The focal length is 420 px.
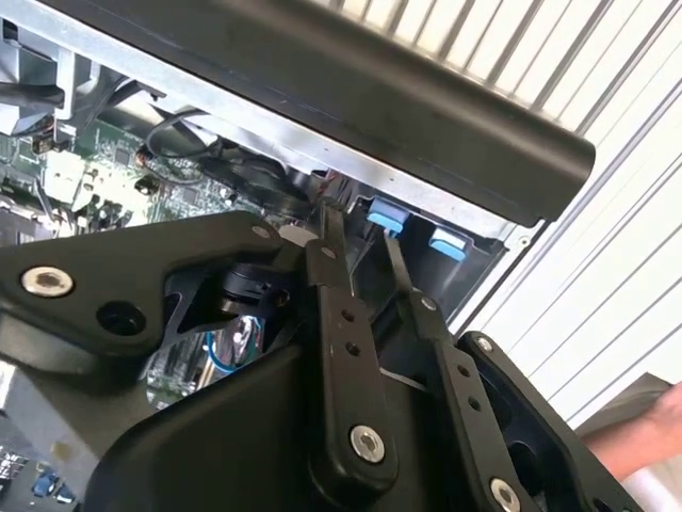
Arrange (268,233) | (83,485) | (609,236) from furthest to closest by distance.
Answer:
1. (609,236)
2. (268,233)
3. (83,485)

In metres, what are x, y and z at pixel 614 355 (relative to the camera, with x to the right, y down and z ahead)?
(0.270, 0.100, 0.411)

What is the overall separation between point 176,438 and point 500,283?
16.0cm

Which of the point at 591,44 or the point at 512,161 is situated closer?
the point at 512,161

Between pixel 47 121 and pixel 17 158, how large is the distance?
54mm

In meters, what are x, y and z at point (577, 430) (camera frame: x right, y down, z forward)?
(0.362, 0.268, 0.637)

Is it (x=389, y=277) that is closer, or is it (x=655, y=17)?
(x=389, y=277)

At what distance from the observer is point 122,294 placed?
0.073m

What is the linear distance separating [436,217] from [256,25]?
10.4cm

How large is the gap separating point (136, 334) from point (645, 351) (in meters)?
0.479

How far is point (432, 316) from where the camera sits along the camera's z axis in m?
0.121

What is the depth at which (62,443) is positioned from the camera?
0.203ft

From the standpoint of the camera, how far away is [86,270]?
7.4 centimetres

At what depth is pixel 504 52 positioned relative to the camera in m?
0.285

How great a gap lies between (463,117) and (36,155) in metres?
0.349

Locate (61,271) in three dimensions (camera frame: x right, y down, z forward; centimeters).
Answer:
(-4.8, 0.3, 7.1)

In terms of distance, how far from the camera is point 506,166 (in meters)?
0.160

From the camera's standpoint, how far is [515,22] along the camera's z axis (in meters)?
0.275

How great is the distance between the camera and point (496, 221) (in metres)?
0.172

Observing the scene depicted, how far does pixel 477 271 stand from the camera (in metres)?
0.200

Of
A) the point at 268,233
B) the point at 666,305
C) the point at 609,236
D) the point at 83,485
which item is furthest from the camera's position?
the point at 666,305

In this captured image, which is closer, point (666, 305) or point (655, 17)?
point (655, 17)

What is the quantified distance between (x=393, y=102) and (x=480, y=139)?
0.035m
